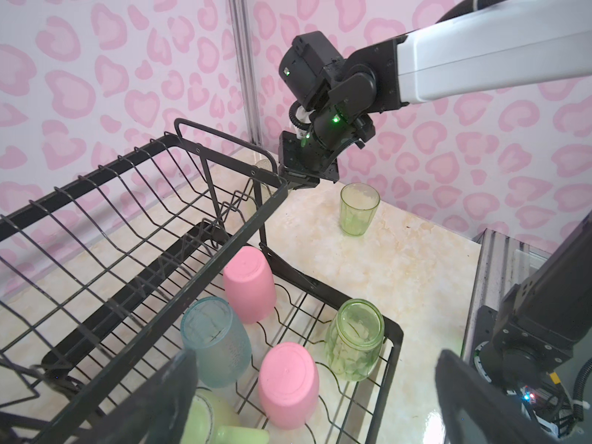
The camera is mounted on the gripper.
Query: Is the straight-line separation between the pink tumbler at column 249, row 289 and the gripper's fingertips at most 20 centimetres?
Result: No
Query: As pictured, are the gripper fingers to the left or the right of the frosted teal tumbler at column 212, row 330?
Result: Right
